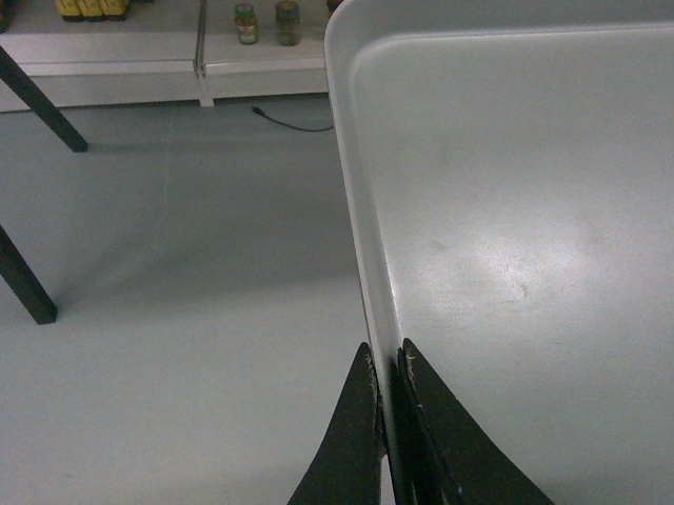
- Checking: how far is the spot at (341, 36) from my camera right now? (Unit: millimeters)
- Depth: 139 millimeters.
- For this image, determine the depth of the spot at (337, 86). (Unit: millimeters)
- It's roughly 136 millimeters from the lens.
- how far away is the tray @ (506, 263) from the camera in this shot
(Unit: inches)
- 4.5 inches from the camera.
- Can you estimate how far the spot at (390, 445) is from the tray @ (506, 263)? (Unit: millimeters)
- roughly 58 millimeters
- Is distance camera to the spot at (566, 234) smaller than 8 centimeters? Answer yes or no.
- No.
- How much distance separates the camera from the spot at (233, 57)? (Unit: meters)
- Looks like 1.272 meters.
